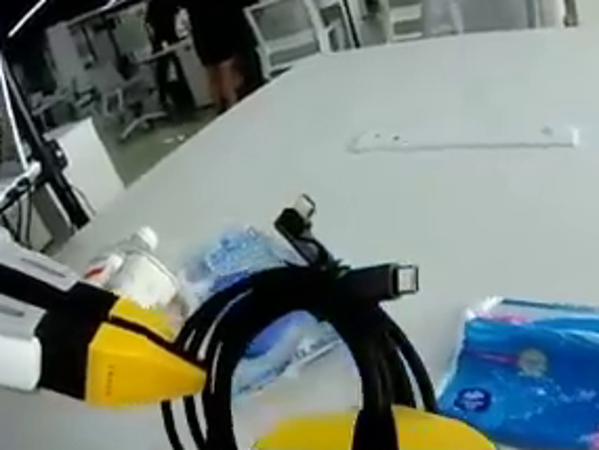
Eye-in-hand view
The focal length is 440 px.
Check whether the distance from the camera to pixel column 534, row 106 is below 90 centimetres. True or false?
true

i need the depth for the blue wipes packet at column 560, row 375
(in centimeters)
about 21.7 centimetres

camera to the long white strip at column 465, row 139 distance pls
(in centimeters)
about 51.3 centimetres

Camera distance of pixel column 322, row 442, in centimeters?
about 8.7 centimetres

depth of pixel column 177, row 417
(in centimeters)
about 31.4 centimetres

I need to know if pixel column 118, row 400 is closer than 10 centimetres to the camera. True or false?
false

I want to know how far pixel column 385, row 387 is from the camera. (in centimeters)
about 13.1 centimetres

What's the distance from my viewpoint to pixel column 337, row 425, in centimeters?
about 9.5 centimetres

